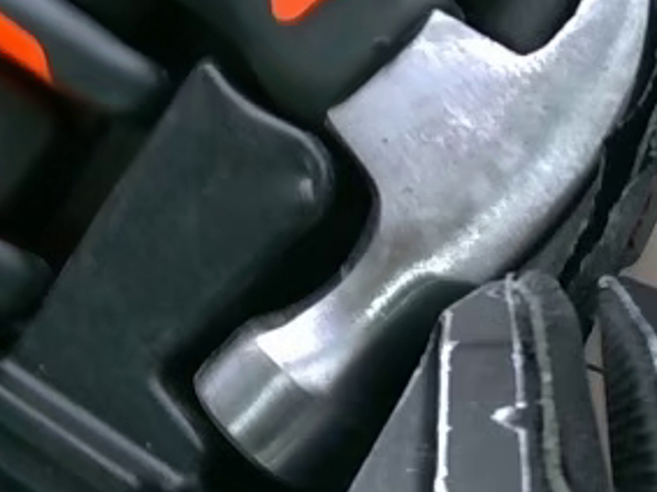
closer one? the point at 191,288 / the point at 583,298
The point at 583,298 is nearer the lens.
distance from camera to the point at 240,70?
5.0 inches from the camera.
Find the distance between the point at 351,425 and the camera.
I'd estimate 4.4 inches.
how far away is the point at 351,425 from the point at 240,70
Close to 2.0 inches.
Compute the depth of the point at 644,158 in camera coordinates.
Estimated at 4.0 inches.
